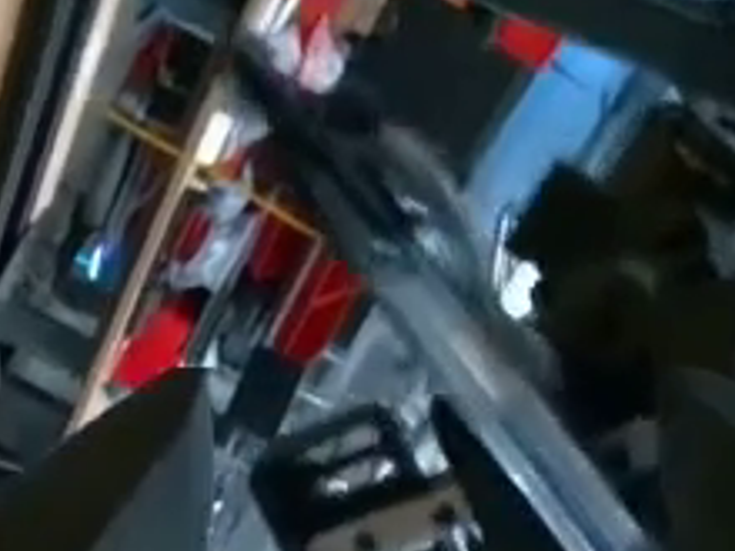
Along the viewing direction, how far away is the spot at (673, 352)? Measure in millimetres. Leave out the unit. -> 210
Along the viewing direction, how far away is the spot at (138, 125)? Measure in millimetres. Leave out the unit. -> 4761
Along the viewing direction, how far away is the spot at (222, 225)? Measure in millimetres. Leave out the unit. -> 2802
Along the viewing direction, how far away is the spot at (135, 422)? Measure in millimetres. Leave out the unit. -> 90
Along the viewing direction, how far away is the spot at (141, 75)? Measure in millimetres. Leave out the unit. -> 4696
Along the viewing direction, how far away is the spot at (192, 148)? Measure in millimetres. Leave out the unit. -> 2377
